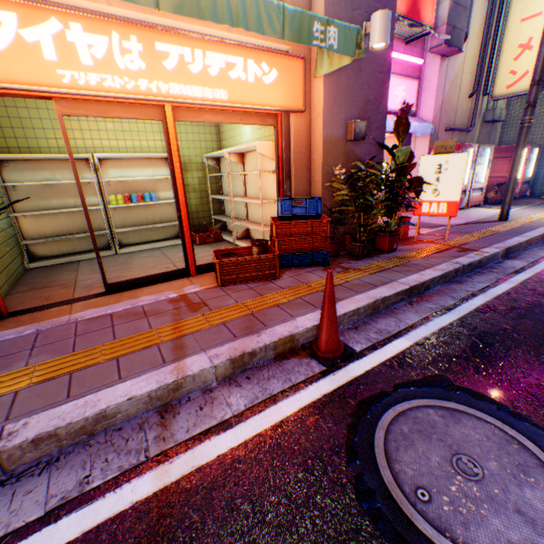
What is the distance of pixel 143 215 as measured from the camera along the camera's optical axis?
6348 millimetres

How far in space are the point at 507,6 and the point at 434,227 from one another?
822cm

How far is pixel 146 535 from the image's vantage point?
4.55 ft

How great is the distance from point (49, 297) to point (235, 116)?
3.75 metres

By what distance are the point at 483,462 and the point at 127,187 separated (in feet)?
22.8

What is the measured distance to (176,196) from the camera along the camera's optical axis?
398 centimetres

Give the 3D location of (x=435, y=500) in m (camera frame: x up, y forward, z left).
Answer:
(-1.24, 1.48, -0.89)

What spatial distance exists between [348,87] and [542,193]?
12672 millimetres

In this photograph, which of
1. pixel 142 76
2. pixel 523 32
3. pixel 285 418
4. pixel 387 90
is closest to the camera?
pixel 285 418

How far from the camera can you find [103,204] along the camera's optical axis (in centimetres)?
584

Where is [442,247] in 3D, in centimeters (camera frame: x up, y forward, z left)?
(47, 523, -327)

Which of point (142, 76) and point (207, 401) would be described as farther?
point (142, 76)

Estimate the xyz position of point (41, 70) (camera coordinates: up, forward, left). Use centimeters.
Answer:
(206, 278, 236)

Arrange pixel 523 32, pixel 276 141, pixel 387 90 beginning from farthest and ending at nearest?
pixel 523 32, pixel 387 90, pixel 276 141

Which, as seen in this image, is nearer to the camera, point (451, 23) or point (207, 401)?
point (207, 401)

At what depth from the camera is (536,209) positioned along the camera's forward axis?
29.0ft

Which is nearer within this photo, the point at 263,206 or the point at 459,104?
the point at 263,206

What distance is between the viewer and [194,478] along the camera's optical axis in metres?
1.64

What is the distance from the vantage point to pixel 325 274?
13.8 feet

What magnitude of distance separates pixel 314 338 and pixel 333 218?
105 inches

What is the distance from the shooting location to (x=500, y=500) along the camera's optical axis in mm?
1464

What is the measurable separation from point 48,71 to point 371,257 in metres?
4.93

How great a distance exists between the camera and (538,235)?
19.1ft
